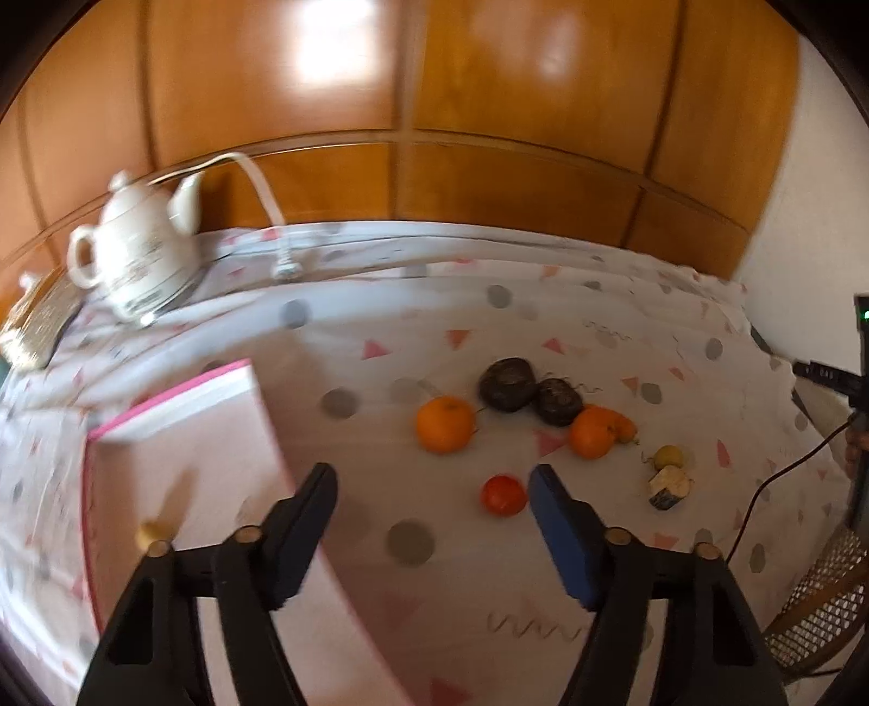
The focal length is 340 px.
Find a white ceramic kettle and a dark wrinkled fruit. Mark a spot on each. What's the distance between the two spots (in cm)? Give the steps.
White ceramic kettle: pixel (164, 224), depth ≈ 26.6 cm
Dark wrinkled fruit: pixel (508, 385), depth ≈ 25.9 cm
Gap across the image ≈ 41.9 cm
Depth gap = 26.6 − 25.9 = 0.7 cm
Distance = √(gap across the image² + depth gap²) = √(41.9² + 0.7²) = 41.9 cm
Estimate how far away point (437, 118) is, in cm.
32.7
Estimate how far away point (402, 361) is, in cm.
29.2
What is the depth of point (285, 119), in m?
0.299
